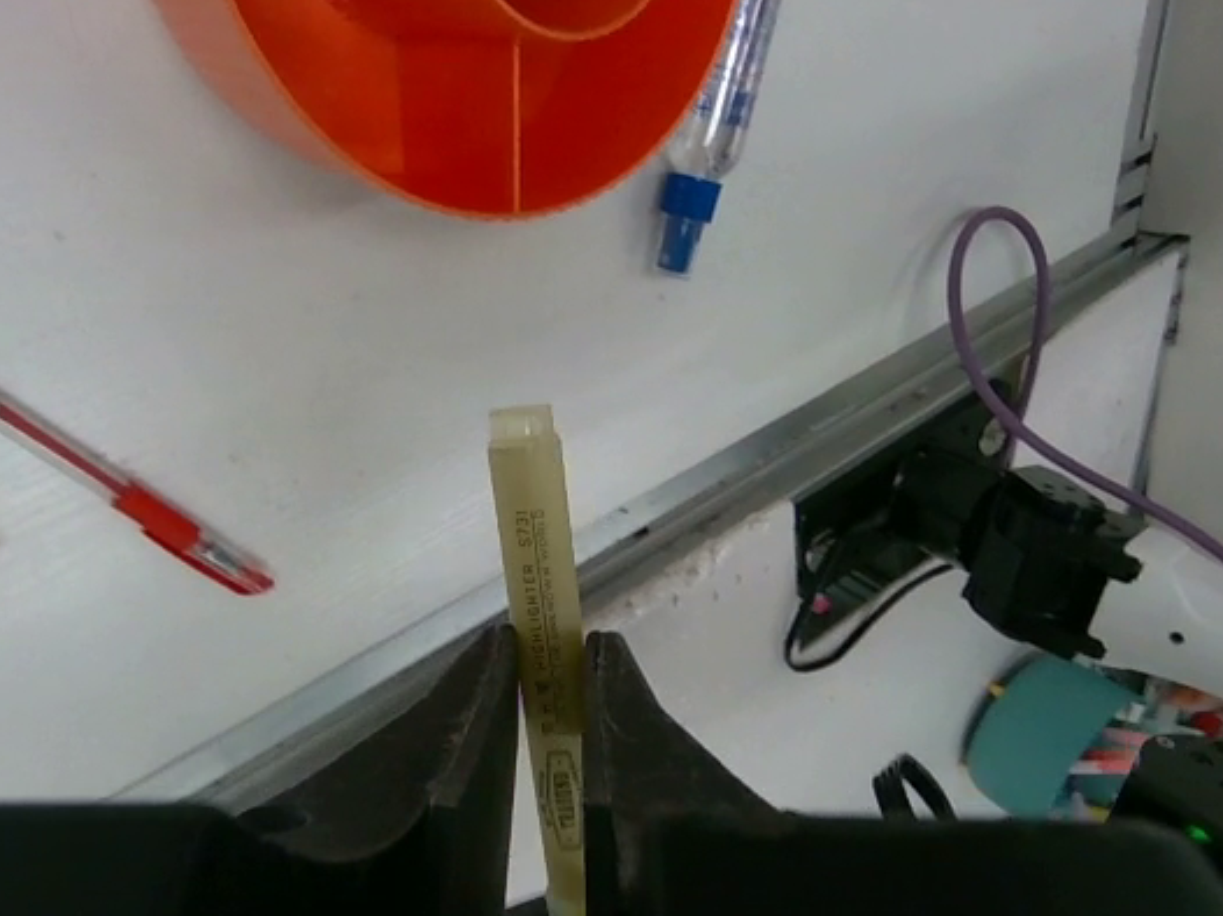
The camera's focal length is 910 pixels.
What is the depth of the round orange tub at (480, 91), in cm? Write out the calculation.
Physical span ≈ 12.7 cm
Edge pixels: (222, 94), (696, 94)
Span in the image = 696 − 222 = 474 px
Depth = focal length × physical span ÷ span in the image = 910 × 12.7 ÷ 474 = 24.4 cm
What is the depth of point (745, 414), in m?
0.46
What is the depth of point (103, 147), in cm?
25.7
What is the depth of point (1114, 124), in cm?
54.7
